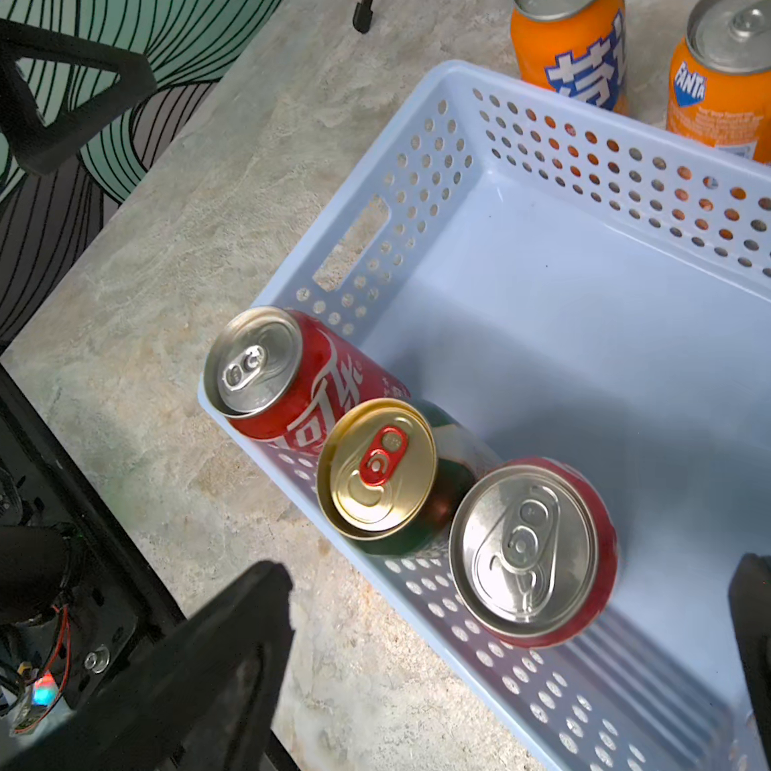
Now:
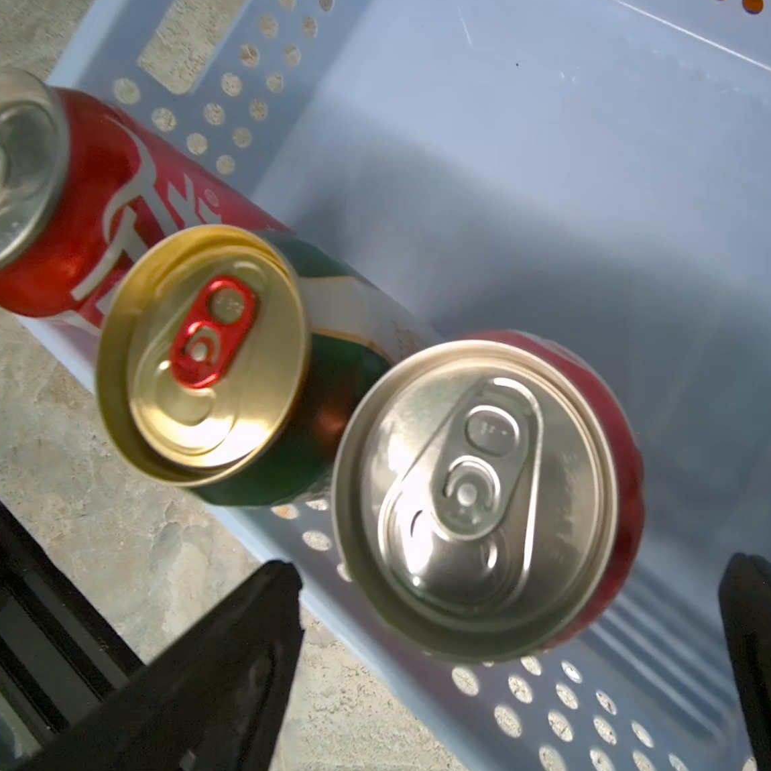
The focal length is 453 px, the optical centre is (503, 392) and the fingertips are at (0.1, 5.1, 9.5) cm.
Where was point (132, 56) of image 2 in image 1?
[310, 275]
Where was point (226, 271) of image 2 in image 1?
[391, 422]
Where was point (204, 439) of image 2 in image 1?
[375, 515]
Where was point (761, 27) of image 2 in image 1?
[706, 254]
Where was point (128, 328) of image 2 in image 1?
[331, 451]
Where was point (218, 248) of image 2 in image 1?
[386, 408]
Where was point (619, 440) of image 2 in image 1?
[600, 521]
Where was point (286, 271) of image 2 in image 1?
[424, 424]
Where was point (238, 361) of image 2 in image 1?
[396, 472]
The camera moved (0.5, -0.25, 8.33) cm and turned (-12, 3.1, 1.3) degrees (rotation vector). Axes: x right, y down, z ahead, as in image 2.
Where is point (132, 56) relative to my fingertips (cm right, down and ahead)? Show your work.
Match in image 1: (310, 275)
Lens distortion: small
Without the rotation = (310, 275) rotated by (12, -3.1, -1.3) degrees = (259, 167)
Shift in x = 259 − 132 = 127 px
Pixels from centre = 259 − 503 = -244 px
Depth = (focal length × move right − pixels from centre × move ahead) ÷ shift = (453 × 0.5 − (-244) × 8.33) ÷ 127 = (226.5 − (-2032.52)) ÷ 127 = 2259.02 ÷ 127 = 17.8 cm
Right of the camera ≈ -14.7 cm
Down from the camera ≈ -12.4 cm
From the fingertips = (right, down, depth) − fingertips = (-14.7, -12.4, 17.8) − (0.1, 5.1, 9.5) = (-14.8, -17.5, 8.3) cm
Between the fingers? no
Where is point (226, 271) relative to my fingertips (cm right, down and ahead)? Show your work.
Match in image 1: (391, 422)
Lens distortion: small
Without the rotation = (391, 422) rotated by (12, -3.1, -1.3) degrees = (363, 329)
Shift in x = 363 − 226 = 137 px
Pixels from centre = 363 − 503 = -140 px
Depth = (focal length × move right − pixels from centre × move ahead) ÷ shift = (453 × 0.5 − (-140) × 8.33) ÷ 137 = (226.5 − (-1166.2)) ÷ 137 = 1392.7 ÷ 137 = 10.2 cm
Right of the camera ≈ -6.2 cm
Down from the camera ≈ -2.5 cm
From the fingertips = (right, down, depth) − fingertips = (-6.2, -2.5, 10.2) − (0.1, 5.1, 9.5) = (-6.3, -7.6, 0.7) cm
Between the fingers? no
